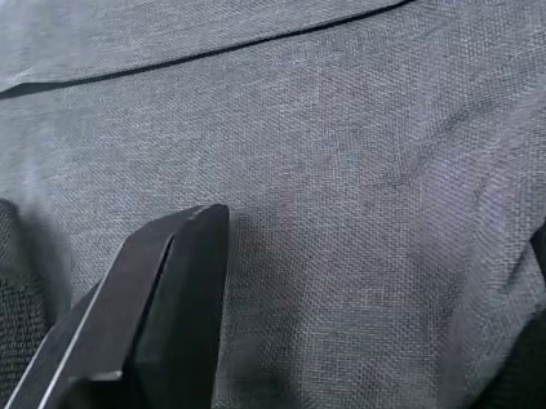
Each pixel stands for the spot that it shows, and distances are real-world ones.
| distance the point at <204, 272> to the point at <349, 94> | 46 millimetres. |
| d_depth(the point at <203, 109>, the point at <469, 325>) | 44 millimetres. |
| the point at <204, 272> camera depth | 79 millimetres. |
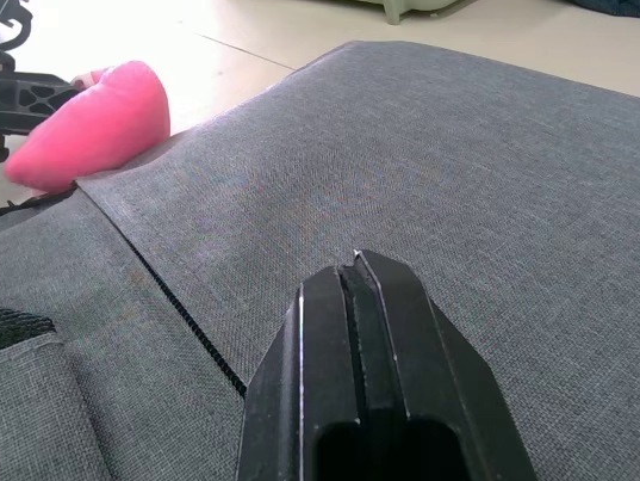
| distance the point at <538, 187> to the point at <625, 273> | 37 millimetres. |
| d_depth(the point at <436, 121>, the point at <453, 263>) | 59 millimetres. |
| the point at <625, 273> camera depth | 107 millimetres. |
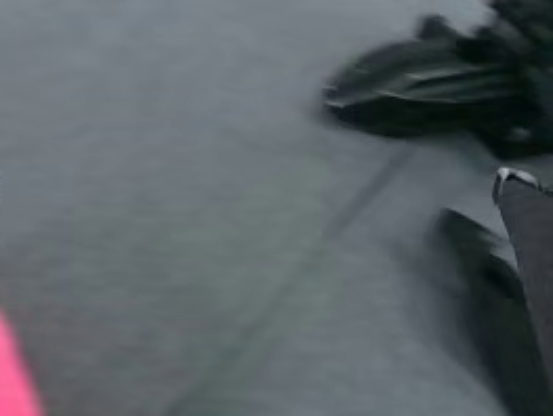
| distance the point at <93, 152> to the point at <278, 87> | 90 millimetres. |
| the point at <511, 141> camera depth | 339 millimetres. |
